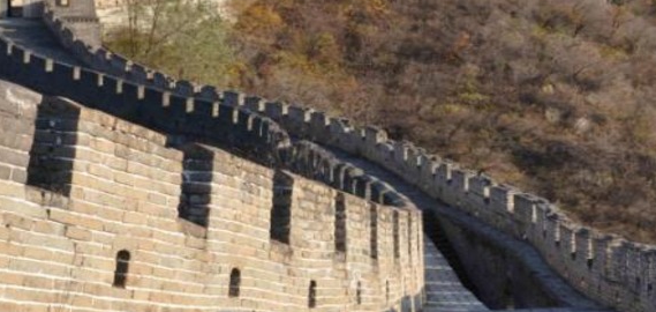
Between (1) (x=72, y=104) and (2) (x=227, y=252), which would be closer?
(1) (x=72, y=104)

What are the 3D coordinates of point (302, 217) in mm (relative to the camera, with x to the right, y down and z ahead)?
(-215, 524, 12512)

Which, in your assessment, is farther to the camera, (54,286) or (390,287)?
(390,287)

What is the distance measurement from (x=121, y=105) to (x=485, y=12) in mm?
31147

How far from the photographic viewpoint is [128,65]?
3652 centimetres

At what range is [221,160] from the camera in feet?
33.4

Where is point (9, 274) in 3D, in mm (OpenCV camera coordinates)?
(-1717, 636, 8008)

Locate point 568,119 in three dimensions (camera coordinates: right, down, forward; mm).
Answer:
(8172, -1227, 49442)

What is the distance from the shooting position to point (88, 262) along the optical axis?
8.80 metres

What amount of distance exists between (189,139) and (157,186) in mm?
18698

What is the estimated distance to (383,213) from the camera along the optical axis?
15.9 m

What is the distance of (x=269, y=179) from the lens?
11.3 metres

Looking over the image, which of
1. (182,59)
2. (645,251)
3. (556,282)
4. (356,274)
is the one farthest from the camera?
(182,59)

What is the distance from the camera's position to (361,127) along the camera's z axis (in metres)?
34.0

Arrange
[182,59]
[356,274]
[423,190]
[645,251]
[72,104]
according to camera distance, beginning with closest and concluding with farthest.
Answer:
[72,104]
[356,274]
[645,251]
[423,190]
[182,59]

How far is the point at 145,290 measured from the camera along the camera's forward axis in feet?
31.2

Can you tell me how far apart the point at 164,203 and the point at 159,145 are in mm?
414

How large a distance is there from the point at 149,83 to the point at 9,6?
44.4 feet

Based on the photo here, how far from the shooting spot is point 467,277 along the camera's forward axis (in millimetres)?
27249

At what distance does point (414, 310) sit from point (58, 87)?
44.3 ft

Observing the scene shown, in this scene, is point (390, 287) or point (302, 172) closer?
point (390, 287)

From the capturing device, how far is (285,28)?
181 feet

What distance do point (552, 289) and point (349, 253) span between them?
10.9 m
